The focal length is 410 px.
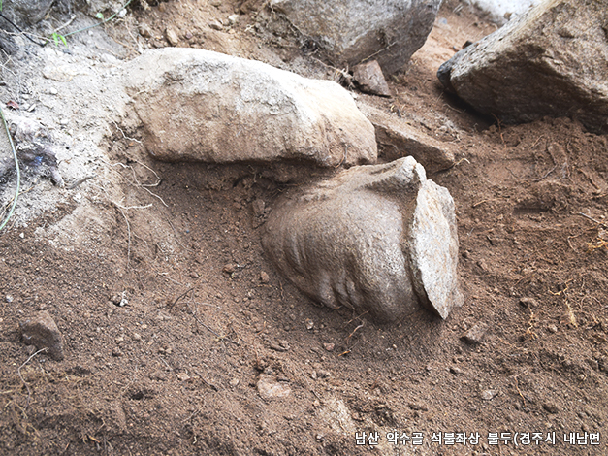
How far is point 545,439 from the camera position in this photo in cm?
161

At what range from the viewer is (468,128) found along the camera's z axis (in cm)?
311

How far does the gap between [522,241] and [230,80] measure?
1.86 metres

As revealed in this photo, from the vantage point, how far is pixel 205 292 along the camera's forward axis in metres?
1.88

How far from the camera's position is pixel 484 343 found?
6.38 ft

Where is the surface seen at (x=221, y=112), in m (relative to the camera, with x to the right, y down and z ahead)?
(-0.40, -0.56, 1.98)

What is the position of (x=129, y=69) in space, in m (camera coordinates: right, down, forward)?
(-0.87, -0.79, 2.05)

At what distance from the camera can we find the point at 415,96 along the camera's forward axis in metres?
3.36

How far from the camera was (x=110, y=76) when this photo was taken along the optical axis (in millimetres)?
2014

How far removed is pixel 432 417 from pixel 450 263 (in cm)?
73

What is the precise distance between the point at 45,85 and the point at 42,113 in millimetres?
168

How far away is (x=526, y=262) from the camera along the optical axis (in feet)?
7.42

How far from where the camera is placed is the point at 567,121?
270 cm

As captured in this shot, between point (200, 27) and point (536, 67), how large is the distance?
2194 mm

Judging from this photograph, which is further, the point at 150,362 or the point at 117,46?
the point at 117,46

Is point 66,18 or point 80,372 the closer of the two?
point 80,372

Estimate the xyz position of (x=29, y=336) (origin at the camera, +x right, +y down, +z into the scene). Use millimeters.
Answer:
(-900, 355, 1352)

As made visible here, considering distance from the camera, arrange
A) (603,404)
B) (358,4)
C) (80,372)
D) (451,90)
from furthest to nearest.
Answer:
(451,90), (358,4), (603,404), (80,372)

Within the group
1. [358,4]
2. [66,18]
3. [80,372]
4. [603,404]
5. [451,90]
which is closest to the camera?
[80,372]

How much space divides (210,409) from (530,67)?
268 centimetres

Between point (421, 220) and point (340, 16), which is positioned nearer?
point (421, 220)

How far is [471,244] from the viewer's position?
2.46 m

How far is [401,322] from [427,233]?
44cm
